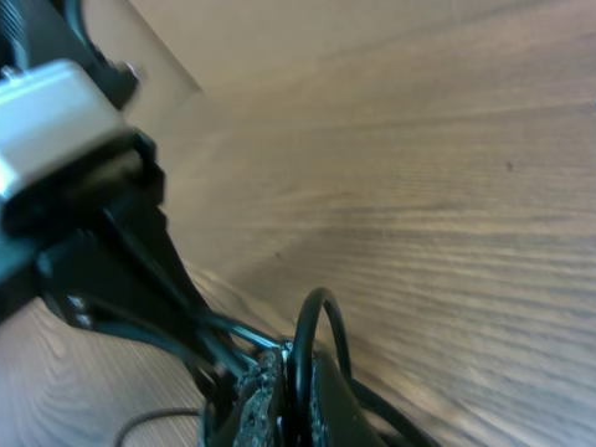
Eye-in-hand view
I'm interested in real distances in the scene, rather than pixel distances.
Q: How far from the spot at x=537, y=184 is the spot at x=268, y=289? Tell me briefly.
A: Close to 212mm.
Q: distance camera the spot at x=176, y=78
Answer in a sentence.
A: The spot at x=176, y=78 sits about 975mm away.
Q: I'm wondering how far the spot at x=400, y=212 is from the spot at x=375, y=154. Tell me briefly.
A: 87mm
Q: Estimate how far the spot at x=466, y=93 lies from the spot at x=267, y=227 in the physical scene. Answer in a sentence.
A: The distance is about 220mm.
Q: I'd like the distance from the camera to the spot at x=537, y=184. Answer in a sentence.
A: That's 248mm.
